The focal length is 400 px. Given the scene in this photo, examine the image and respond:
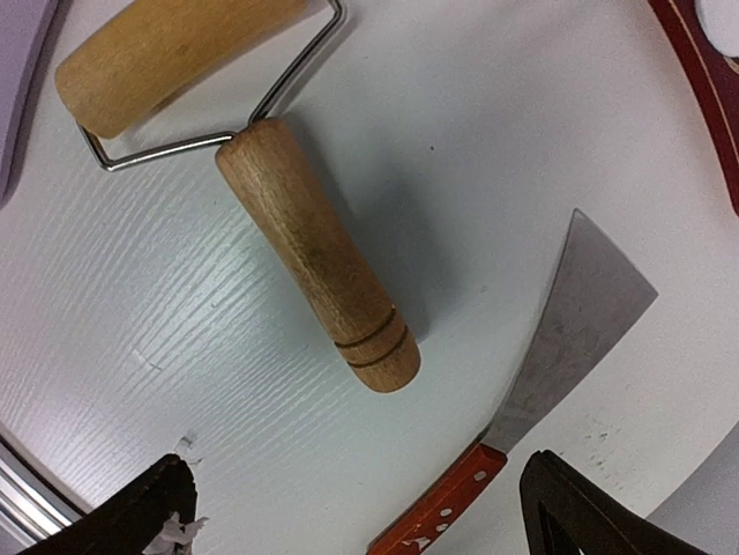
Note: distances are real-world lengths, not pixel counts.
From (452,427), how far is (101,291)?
18.7cm

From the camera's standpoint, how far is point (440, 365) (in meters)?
0.184

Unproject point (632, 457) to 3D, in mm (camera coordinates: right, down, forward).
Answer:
(195, 129, 221)

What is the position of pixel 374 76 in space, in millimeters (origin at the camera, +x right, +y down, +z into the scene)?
(5, -82, 148)

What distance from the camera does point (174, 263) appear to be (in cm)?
16.0

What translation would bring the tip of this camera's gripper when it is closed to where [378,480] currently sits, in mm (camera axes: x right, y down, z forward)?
(7, 60, 106)

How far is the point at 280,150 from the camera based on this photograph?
128 mm

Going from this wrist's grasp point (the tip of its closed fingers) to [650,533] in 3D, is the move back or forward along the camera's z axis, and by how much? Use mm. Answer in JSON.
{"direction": "back", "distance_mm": 48}

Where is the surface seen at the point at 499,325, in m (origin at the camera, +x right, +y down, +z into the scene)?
(0.066, 0.022, 0.182)

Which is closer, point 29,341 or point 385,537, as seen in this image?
point 29,341

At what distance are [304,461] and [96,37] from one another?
0.213 metres

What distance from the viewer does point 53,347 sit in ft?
0.539

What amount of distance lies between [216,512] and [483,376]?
173mm

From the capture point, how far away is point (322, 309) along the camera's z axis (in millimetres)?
146

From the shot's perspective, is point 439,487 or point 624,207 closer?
point 624,207

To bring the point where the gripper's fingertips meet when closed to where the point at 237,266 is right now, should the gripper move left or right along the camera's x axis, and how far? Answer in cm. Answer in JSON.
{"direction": "left", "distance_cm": 5.5}

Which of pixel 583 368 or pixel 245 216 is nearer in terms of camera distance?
pixel 245 216

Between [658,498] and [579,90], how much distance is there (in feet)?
1.103

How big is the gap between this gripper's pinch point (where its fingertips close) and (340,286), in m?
0.069

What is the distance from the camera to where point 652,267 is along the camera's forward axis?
183 mm

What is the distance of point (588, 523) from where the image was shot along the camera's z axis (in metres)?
0.058

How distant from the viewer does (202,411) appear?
0.590 feet

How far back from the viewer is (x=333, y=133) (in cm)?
15.3

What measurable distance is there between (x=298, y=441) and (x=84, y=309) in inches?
4.94

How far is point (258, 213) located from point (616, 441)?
0.843ft
